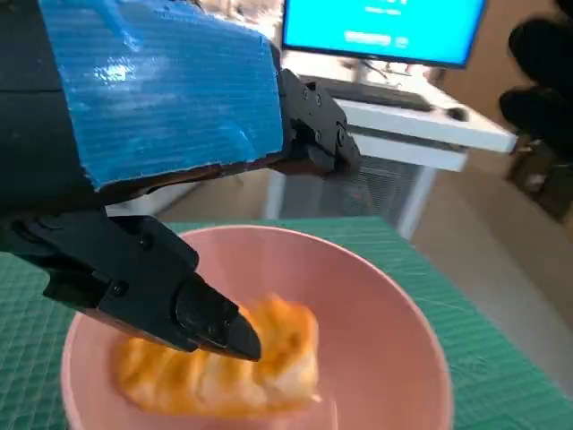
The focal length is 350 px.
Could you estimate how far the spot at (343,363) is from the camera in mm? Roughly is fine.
251 millimeters
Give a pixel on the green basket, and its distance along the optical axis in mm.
I can't tell, because I don't see any green basket.
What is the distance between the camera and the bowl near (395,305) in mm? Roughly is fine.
232 millimeters
